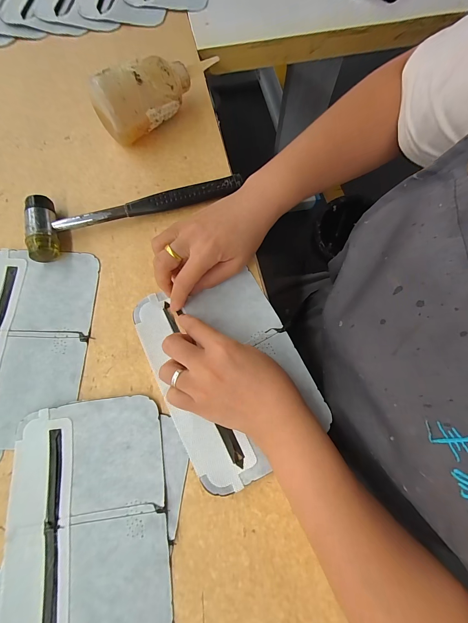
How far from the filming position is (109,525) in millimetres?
230

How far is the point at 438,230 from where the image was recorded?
170mm

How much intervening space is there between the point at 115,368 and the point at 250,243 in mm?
178

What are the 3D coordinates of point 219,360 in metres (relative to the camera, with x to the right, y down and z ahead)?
(-0.011, 0.039, 0.219)

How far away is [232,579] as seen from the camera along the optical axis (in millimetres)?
221

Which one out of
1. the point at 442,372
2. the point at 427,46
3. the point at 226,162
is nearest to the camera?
the point at 442,372

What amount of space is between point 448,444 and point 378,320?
0.081 m

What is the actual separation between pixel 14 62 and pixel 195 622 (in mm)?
659

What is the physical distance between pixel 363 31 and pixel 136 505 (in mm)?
658

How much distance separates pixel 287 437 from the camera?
203 mm

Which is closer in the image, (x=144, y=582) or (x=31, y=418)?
(x=144, y=582)

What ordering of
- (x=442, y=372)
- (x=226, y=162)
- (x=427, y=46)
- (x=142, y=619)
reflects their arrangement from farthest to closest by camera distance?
(x=226, y=162), (x=427, y=46), (x=142, y=619), (x=442, y=372)

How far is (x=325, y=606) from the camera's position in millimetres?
215

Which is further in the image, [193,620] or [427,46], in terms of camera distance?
[427,46]

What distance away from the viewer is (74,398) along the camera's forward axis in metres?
0.262

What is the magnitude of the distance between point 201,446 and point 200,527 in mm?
63

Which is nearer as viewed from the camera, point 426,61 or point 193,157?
point 426,61

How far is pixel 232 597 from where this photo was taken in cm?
21.8

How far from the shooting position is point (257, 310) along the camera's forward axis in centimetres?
28.4

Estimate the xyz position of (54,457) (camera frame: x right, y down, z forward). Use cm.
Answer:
(-15.8, 12.8, 24.6)

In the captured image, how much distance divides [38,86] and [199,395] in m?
0.459

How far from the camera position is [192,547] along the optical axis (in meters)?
0.229

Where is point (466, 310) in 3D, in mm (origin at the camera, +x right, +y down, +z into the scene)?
(122, -1, 146)
